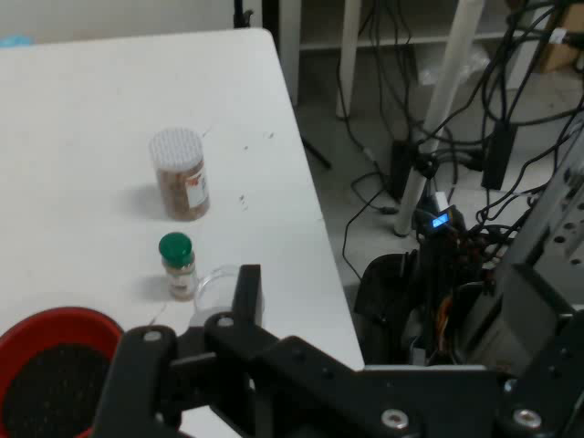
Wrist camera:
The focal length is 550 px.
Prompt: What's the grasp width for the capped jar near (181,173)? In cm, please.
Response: 6.1 cm, roughly.

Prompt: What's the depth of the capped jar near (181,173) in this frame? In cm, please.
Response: 67.9 cm or so.

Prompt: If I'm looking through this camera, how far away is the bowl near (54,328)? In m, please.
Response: The bowl near (54,328) sits about 0.615 m away.

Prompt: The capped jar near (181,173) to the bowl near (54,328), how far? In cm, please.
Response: It's about 22.6 cm.

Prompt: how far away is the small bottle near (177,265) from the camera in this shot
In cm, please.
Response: Estimated at 61.9 cm.

